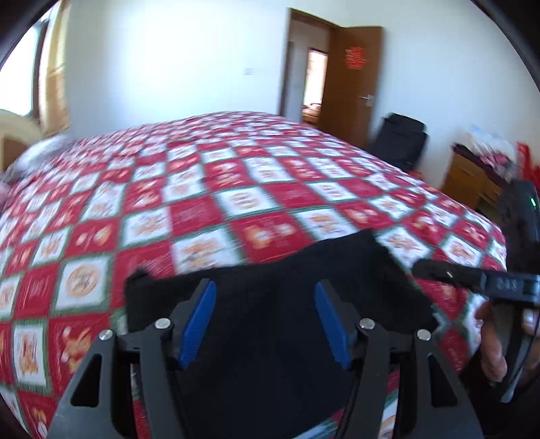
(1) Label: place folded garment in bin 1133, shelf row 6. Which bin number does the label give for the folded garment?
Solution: The label says the folded garment goes in bin 1133.
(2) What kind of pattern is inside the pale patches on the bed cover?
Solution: A floral-looking print
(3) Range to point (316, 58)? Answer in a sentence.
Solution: As far as I can tell, point (316, 58) is 322.9 centimetres from the camera.
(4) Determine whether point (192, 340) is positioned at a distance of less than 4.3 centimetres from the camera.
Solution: no
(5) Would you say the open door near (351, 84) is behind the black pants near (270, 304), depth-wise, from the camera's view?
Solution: yes
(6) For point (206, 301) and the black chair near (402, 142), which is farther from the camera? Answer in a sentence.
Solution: When point (206, 301) and the black chair near (402, 142) are compared by camera distance, the farther is the black chair near (402, 142).
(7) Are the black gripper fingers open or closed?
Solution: Open, with a wide gap
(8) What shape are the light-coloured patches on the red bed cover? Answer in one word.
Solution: Square
